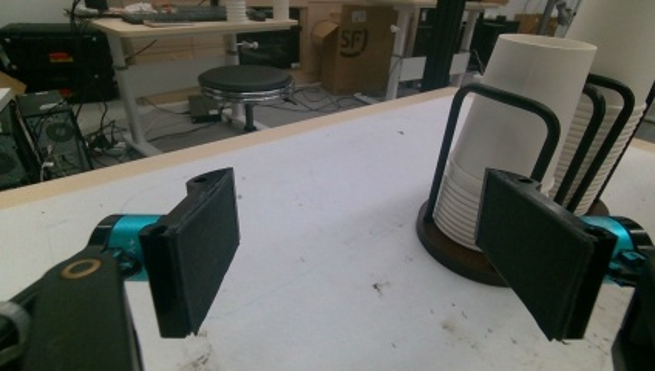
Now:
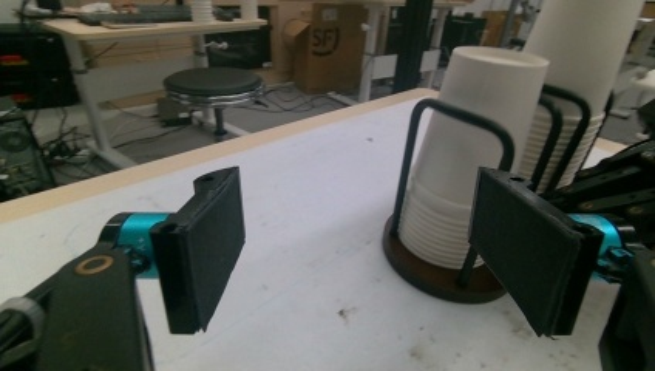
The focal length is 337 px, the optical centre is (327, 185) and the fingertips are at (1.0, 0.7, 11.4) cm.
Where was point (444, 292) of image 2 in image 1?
[476, 274]
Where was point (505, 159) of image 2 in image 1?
[549, 145]
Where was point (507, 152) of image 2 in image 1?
[551, 136]
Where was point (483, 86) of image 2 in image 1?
[529, 70]
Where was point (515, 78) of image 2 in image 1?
[562, 62]
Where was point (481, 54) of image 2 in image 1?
[527, 40]
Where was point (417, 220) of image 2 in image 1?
[455, 204]
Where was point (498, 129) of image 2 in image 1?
[545, 110]
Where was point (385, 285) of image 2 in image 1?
[418, 264]
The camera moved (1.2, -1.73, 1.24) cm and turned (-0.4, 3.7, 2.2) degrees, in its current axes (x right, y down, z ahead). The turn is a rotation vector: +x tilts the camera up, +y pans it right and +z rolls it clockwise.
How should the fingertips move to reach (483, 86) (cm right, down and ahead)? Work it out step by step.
In image 1: (529, 70)
Lens distortion: small
Corrected for the turn = (529, 70) rotated by (0.4, -3.7, -2.2) degrees = (497, 64)
Disparity in y = 64 - 86 = -22 px
Pixels from centre = 64 - 185 = -121 px
Depth = (focal length · move down - pixels from centre · move ahead) / disparity = (337 · (-1.73) - (-121) · 1.24) / (-22) = (-583.01 - (-150.04)) / (-22) = -432.97 / (-22) = 19.7 cm
Right of the camera = (x - centre x) · depth / focal length = (483 - 327) · 19.7 / 337 = 9.1 cm
Down from the camera = (y - centre y) · depth / focal length = (86 - 185) · 19.7 / 337 = -5.8 cm
From the fingertips = (right, down, depth) - fingertips = (9.1, -5.8, 19.7) - (1.0, 0.7, 11.4) = (8.1, -6.5, 8.3) cm
Between the fingers? no
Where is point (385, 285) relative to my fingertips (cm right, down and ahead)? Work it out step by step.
In image 1: (418, 264)
Lens distortion: small
Corrected for the turn = (418, 264) rotated by (0.4, -3.7, -2.2) degrees = (398, 257)
Disparity in y = 257 - 285 = -28 px
Pixels from centre = 257 - 185 = 72 px
Depth = (focal length · move down - pixels from centre · move ahead) / disparity = (337 · (-1.73) - 72 · 1.24) / (-28) = (-583.01 - 89.28) / (-28) = -672.29 / (-28) = 24.0 cm
Right of the camera = (x - centre x) · depth / focal length = (385 - 327) · 24.0 / 337 = 4.1 cm
Down from the camera = (y - centre y) · depth / focal length = (285 - 185) · 24.0 / 337 = 7.1 cm
From the fingertips = (right, down, depth) - fingertips = (4.1, 7.1, 24.0) - (1.0, 0.7, 11.4) = (3.1, 6.4, 12.6) cm
Between the fingers? no
